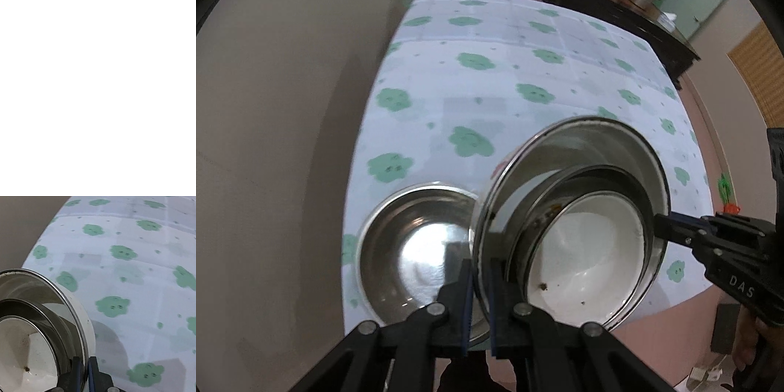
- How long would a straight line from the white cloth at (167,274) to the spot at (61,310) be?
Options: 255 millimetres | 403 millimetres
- 255 millimetres
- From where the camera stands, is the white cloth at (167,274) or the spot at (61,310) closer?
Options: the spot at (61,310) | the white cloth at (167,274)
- the spot at (61,310)
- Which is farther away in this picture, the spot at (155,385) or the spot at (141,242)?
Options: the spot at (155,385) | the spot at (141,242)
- the spot at (141,242)
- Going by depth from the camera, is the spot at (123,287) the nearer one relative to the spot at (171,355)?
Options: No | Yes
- No
